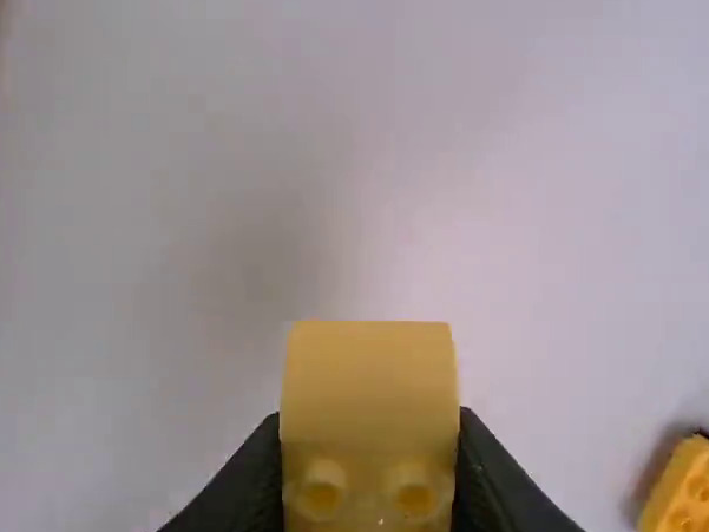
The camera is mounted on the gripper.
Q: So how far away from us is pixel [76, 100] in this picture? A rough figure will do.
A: Around 155 millimetres.
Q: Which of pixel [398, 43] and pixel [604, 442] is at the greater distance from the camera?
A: Pixel [604, 442].
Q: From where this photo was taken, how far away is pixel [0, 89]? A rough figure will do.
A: Around 150 millimetres.
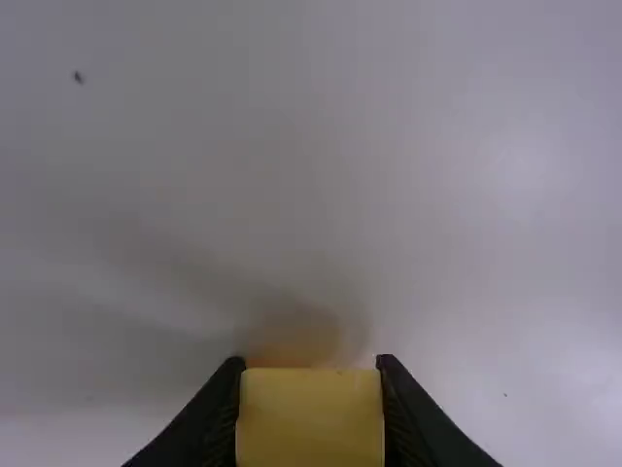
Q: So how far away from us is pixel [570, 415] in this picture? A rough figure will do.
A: Around 158 millimetres.
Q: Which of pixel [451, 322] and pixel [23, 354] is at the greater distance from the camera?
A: Pixel [451, 322].
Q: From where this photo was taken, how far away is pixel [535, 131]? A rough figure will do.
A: Around 87 millimetres.
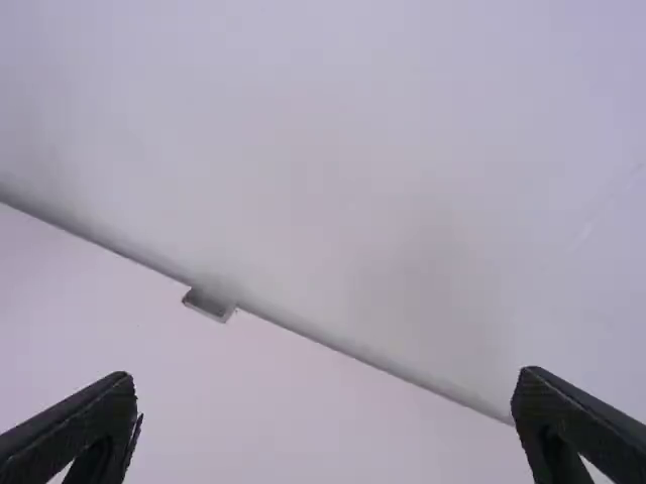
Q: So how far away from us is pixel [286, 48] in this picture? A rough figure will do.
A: Around 343 millimetres.
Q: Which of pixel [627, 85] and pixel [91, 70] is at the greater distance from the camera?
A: Pixel [91, 70].
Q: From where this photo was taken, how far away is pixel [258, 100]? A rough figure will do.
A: Around 377 millimetres.
